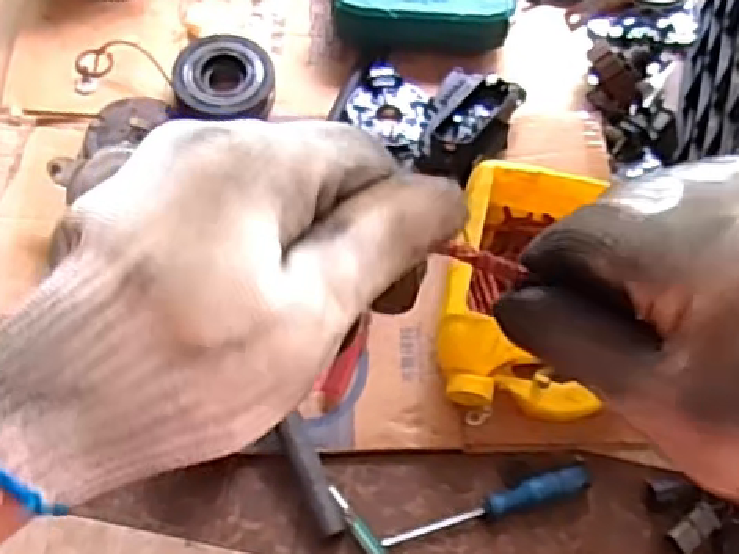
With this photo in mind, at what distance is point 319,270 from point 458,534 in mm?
609

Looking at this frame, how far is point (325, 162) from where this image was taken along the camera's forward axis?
24.2 centimetres

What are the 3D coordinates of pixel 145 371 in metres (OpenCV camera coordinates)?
(-0.053, 0.022, 0.220)

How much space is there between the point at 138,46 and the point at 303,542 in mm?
567

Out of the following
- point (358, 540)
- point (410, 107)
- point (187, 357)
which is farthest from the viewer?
point (410, 107)

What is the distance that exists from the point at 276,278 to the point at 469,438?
62.8 centimetres

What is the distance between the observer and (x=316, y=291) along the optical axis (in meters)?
0.230

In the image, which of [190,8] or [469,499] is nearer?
[469,499]

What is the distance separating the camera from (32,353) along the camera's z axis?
0.223 metres

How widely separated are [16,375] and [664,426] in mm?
166

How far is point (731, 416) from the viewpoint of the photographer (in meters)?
0.230

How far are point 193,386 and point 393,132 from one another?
777mm

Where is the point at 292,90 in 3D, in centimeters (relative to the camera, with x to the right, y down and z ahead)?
(-8.3, -20.5, 101.2)

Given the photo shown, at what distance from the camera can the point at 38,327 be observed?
22.6 cm

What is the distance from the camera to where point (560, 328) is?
26.6cm

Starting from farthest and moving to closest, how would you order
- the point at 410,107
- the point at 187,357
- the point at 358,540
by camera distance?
1. the point at 410,107
2. the point at 358,540
3. the point at 187,357

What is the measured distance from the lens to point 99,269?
22.8 centimetres

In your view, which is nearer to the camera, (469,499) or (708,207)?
(708,207)

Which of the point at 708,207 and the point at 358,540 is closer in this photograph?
the point at 708,207

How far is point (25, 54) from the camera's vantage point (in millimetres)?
1043

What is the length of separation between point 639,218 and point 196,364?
0.403 ft

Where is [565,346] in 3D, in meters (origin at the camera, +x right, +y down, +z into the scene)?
(0.058, 0.020, 0.266)

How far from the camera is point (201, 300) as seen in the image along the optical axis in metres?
0.218
